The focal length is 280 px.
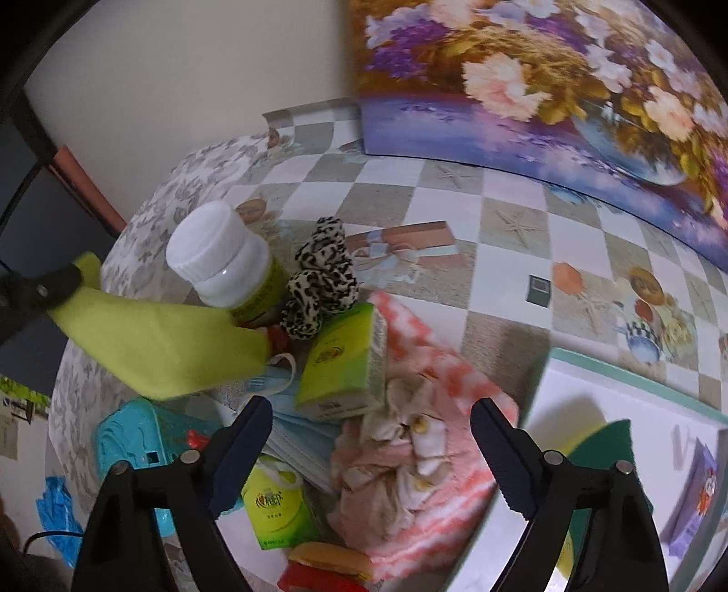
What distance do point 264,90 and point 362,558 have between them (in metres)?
0.586

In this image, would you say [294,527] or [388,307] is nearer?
[294,527]

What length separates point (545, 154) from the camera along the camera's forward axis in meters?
0.207

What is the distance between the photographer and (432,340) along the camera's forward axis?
6.82 inches

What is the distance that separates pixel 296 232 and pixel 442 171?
6.44 inches

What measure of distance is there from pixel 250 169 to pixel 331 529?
0.428m

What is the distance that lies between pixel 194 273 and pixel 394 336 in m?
0.125

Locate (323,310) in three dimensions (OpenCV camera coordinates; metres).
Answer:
(-0.030, -0.007, 0.183)

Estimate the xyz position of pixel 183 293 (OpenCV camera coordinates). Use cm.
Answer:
(-20.1, -3.0, 25.4)

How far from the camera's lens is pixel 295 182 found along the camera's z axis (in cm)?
29.3

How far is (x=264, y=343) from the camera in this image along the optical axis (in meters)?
0.169

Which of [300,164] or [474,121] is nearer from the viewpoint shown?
[474,121]

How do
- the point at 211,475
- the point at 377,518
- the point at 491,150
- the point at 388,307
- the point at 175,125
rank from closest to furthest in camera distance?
1. the point at 211,475
2. the point at 377,518
3. the point at 388,307
4. the point at 491,150
5. the point at 175,125

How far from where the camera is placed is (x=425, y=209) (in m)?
0.237

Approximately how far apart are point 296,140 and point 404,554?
47.4cm

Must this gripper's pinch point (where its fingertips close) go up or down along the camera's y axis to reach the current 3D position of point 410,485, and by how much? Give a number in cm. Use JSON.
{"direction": "down", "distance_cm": 3.8}

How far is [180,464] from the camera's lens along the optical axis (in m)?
0.060

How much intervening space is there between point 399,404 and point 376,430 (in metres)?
0.017

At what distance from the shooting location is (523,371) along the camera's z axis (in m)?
0.166

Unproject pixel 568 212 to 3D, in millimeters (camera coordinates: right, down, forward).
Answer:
(198, -108, 210)

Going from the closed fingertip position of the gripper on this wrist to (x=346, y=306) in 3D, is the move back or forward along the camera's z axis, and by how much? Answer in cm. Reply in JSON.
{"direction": "forward", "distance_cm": 5.2}

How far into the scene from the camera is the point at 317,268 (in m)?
0.168

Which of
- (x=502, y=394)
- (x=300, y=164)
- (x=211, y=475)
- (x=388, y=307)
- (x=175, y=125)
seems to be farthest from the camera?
(x=175, y=125)

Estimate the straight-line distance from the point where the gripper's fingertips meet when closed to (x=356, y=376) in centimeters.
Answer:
1.3

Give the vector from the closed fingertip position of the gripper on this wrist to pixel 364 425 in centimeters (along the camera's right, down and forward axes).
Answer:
(-0.3, 1.7, 0.8)

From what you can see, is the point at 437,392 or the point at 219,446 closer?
the point at 219,446

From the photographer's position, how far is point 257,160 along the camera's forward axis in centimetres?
34.3
